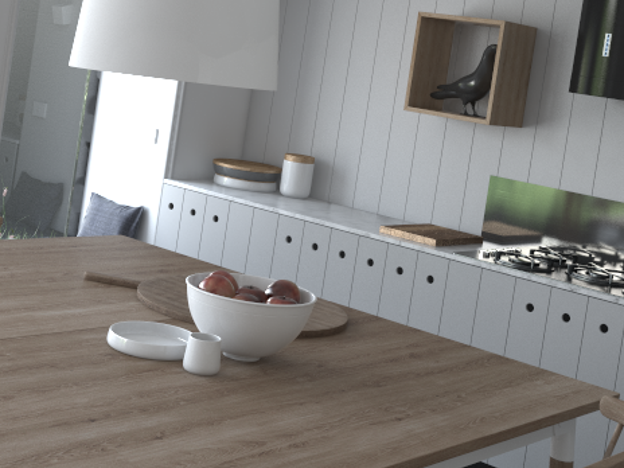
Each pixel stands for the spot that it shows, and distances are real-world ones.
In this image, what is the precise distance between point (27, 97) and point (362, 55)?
170 cm

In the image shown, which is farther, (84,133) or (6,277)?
(84,133)

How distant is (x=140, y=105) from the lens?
6.05 meters

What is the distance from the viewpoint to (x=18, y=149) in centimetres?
594

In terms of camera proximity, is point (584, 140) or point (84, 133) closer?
point (584, 140)

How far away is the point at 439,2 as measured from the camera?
560cm

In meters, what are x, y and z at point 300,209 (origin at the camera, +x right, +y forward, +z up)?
(-0.05, 5.61, 0.12)

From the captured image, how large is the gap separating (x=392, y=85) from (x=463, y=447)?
3466 millimetres

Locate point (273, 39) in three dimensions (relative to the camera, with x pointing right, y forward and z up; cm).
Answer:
(-8, 246, 41)

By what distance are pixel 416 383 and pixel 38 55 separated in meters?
3.63

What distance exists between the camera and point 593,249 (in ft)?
17.0

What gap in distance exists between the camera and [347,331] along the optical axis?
3.31 metres

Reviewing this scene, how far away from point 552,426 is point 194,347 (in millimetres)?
932

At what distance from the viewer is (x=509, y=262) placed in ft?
15.9

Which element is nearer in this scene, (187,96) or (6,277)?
(6,277)

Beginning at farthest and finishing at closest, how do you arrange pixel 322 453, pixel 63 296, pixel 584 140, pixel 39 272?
pixel 584 140 > pixel 39 272 > pixel 63 296 > pixel 322 453

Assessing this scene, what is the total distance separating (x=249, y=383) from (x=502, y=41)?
2.83m

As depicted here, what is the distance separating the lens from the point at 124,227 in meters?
6.00

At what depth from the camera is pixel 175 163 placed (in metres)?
5.99

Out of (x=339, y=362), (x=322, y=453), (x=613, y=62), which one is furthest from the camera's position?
(x=613, y=62)

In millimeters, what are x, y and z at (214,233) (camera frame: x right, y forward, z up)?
(-468, 5751, 5)

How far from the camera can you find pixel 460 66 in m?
5.54

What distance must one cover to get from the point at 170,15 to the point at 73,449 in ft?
2.74
